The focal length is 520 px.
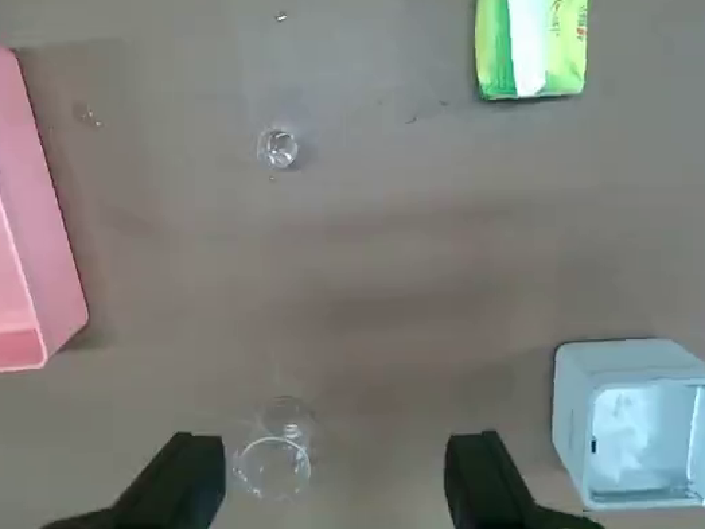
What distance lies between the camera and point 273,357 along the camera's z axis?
626mm

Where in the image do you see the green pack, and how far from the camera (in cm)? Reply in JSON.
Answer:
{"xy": [534, 22], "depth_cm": 46.1}

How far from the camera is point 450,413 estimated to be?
635 millimetres

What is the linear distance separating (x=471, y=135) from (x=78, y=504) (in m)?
0.683

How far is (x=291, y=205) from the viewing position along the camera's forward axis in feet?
1.905

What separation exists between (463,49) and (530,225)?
0.201 metres

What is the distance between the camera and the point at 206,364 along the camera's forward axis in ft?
2.072

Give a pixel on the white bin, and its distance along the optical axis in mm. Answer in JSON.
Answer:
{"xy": [658, 423], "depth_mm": 587}

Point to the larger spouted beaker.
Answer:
[275,458]

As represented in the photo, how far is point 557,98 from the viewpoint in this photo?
1.776 ft

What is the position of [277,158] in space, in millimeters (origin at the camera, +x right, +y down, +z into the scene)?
(-80, -114, 569)

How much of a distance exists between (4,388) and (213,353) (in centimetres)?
26.8

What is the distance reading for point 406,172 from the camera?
1.858ft

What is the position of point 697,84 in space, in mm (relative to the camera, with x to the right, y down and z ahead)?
(360, -188, 531)

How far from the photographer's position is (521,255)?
58.3cm

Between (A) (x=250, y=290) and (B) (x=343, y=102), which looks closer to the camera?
(B) (x=343, y=102)

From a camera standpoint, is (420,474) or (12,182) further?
(420,474)

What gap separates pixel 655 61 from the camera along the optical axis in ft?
1.731

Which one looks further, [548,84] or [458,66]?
[458,66]

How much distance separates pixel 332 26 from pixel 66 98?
0.292m
